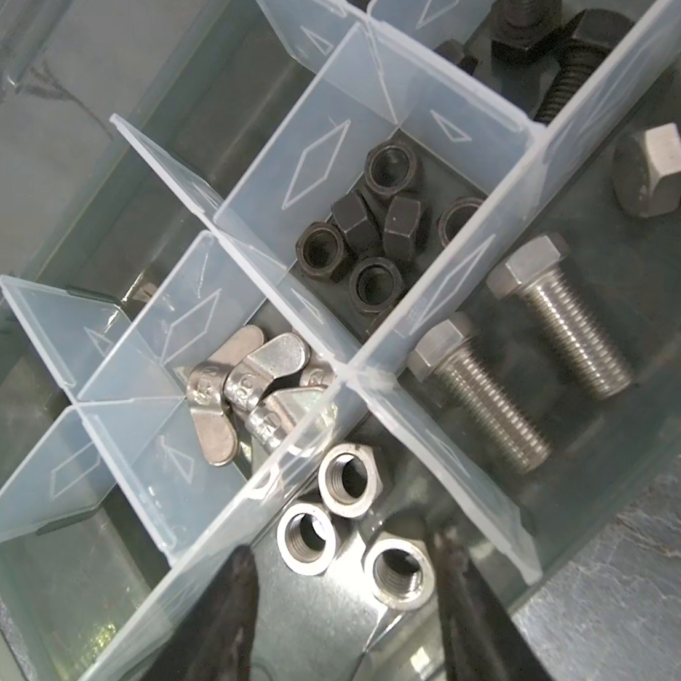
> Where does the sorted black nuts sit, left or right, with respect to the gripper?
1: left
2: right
2
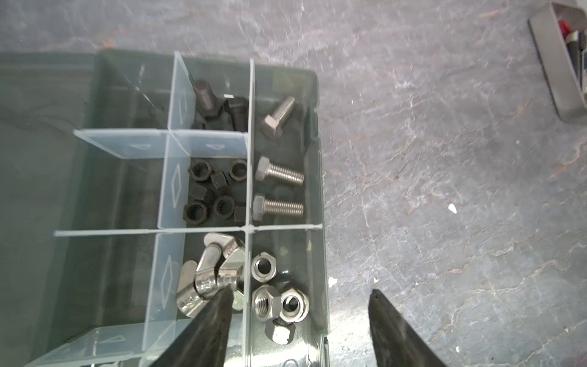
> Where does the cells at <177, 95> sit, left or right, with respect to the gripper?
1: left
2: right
1
